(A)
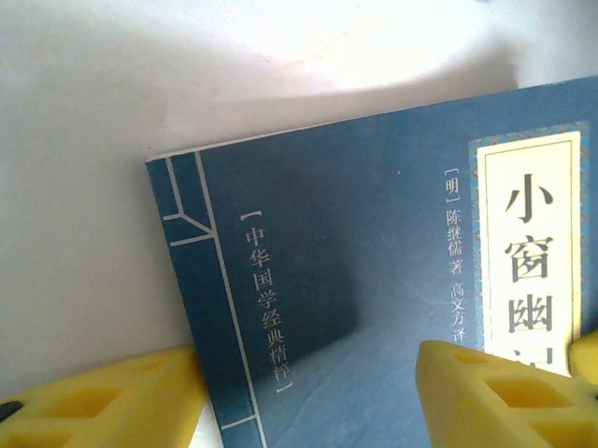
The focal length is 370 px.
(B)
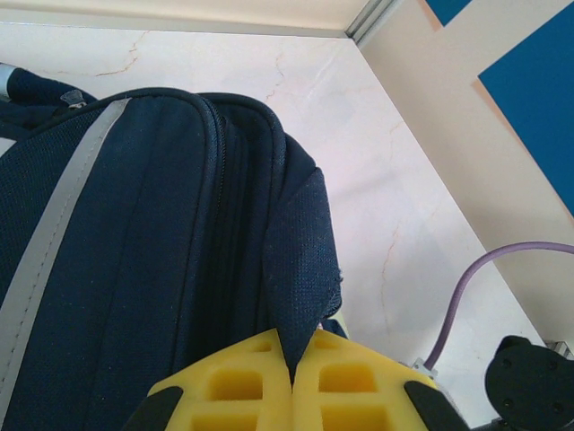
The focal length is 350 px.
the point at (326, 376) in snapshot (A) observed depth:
0.099 m
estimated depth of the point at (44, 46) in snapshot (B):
0.367 m
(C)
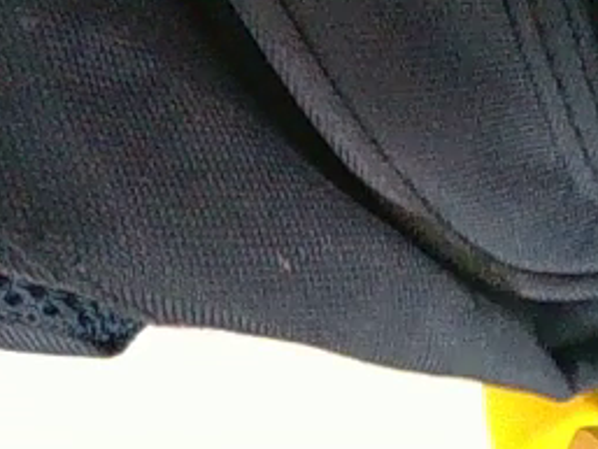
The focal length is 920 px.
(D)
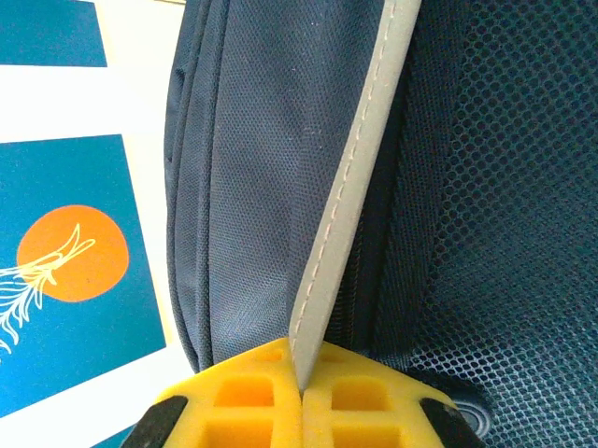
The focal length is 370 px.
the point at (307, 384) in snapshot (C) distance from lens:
0.244 m
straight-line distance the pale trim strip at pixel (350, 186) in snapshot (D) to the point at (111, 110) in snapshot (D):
0.664 m
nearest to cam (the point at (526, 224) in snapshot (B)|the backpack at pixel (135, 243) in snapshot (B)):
the backpack at pixel (135, 243) in snapshot (B)
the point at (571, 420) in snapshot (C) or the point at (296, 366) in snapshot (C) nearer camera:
the point at (571, 420) in snapshot (C)
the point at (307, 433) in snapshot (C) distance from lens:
0.255 m
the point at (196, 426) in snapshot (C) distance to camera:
0.233 m
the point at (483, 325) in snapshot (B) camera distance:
0.541 m
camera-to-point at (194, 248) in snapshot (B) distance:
0.119 m
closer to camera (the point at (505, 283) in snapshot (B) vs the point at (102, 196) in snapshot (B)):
the point at (102, 196) in snapshot (B)
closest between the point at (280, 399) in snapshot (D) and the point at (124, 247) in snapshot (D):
the point at (280, 399) in snapshot (D)
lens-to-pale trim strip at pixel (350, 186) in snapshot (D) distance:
0.070 m
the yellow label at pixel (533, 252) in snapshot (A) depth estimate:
0.108 m
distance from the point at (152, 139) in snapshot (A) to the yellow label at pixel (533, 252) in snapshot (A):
0.108 m
